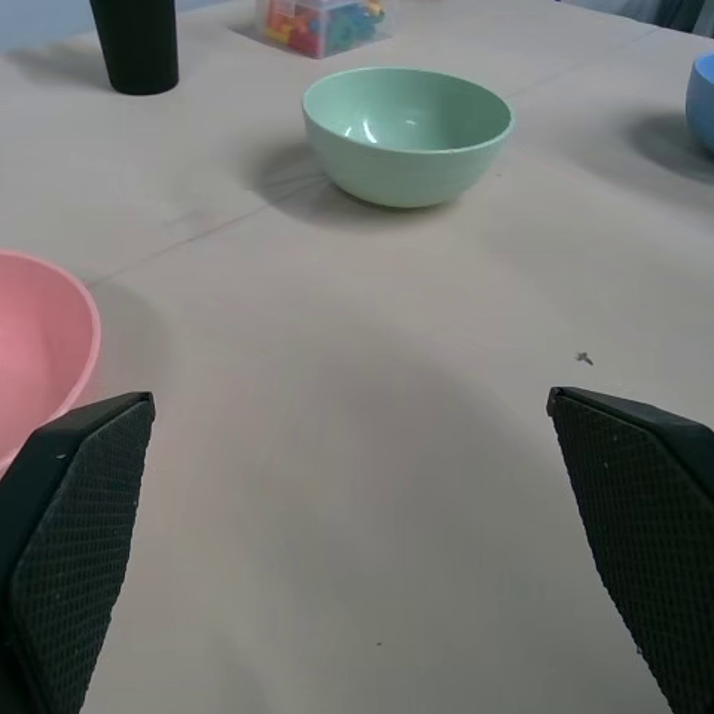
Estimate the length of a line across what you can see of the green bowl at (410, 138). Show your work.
Actual size ≈ 11.5 cm
Edges: (308, 138), (506, 138)
Size in the image = 506 − 308 = 198 px
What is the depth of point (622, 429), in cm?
8.1
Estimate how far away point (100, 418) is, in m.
0.082
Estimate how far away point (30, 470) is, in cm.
6.8
